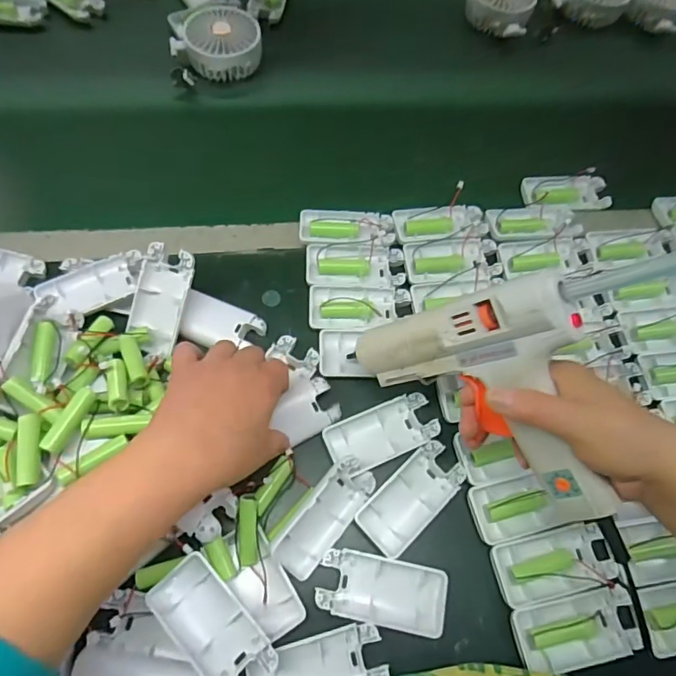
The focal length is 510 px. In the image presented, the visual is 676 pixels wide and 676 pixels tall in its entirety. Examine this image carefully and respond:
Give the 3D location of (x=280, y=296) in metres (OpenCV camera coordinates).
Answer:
(-0.055, -0.039, 0.482)

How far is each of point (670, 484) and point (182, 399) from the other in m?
0.305

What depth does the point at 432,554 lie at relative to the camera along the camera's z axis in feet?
1.307

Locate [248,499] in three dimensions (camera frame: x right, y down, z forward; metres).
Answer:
(-0.066, 0.120, 0.377)

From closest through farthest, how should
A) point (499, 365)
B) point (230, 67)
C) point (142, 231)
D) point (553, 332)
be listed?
point (553, 332)
point (499, 365)
point (142, 231)
point (230, 67)

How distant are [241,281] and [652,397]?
394mm

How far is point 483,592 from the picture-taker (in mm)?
393

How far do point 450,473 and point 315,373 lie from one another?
0.463ft

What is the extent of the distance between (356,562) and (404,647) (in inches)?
2.62

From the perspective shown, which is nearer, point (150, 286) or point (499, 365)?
point (499, 365)

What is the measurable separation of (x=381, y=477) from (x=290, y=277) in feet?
0.666

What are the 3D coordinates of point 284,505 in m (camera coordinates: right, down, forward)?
(-0.043, 0.134, 0.406)

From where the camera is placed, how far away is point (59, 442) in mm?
351

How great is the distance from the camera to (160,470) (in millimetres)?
287

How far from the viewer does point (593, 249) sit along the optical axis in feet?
1.709

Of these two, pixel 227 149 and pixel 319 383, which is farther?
pixel 227 149

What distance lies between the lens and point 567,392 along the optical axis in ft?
1.085

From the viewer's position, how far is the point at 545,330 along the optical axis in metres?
0.308

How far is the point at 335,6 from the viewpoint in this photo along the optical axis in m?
0.677

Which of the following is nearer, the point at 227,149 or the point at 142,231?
the point at 142,231

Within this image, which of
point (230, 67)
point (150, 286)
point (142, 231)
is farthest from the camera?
point (230, 67)

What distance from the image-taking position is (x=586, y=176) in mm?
584
